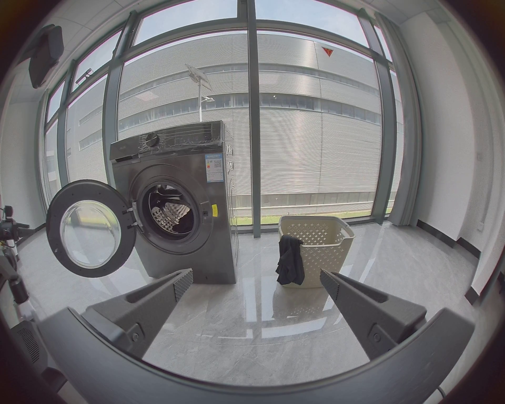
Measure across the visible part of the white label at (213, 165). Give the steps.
Physical span ≈ 11.0 cm
Endpoints: (213, 153), (215, 182)
Apparent span = √((215 - 213)² + (182 - 153)²) = 29 px
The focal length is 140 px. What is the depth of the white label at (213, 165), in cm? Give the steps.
Distance = focal length · physical span / apparent span = 140 · 11.0 / 29 = 53.1 cm
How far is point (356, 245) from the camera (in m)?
0.984
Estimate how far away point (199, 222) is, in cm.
58.6
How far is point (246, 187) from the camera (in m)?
1.159
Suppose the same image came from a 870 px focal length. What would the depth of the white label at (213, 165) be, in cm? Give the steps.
Distance = focal length · physical span / apparent span = 870 · 11.0 / 29 = 330.0 cm
